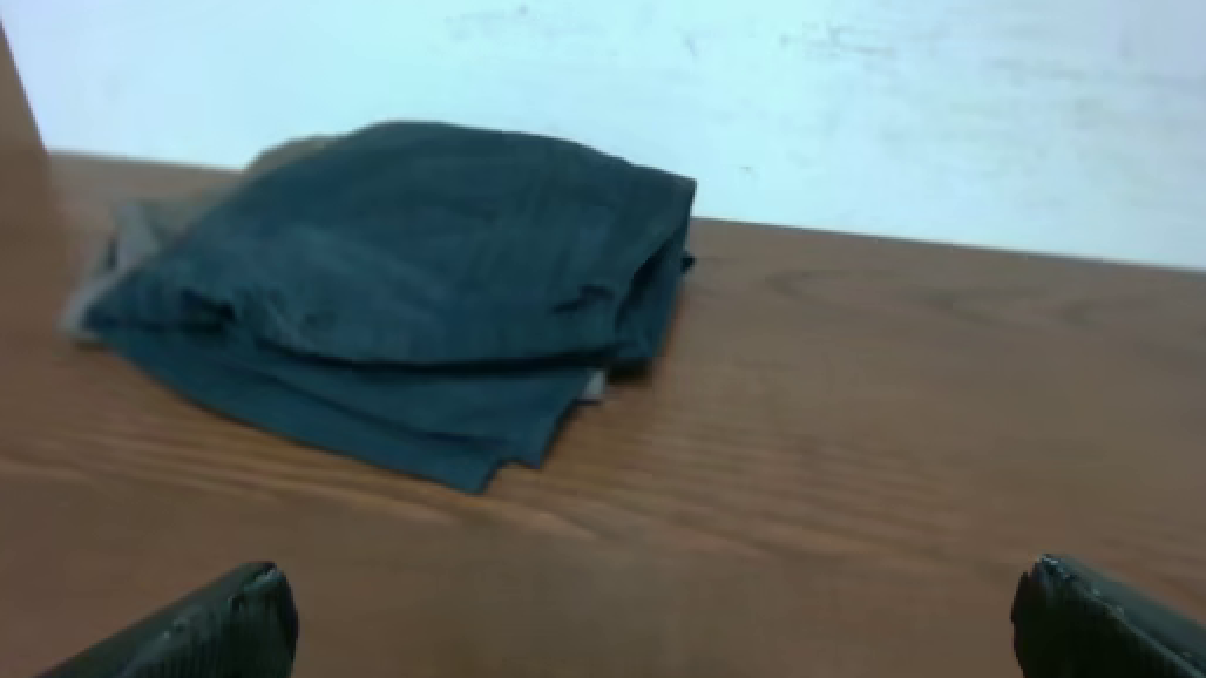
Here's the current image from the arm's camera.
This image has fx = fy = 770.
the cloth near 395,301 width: 9.5 in.
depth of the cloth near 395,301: 14.4 in.
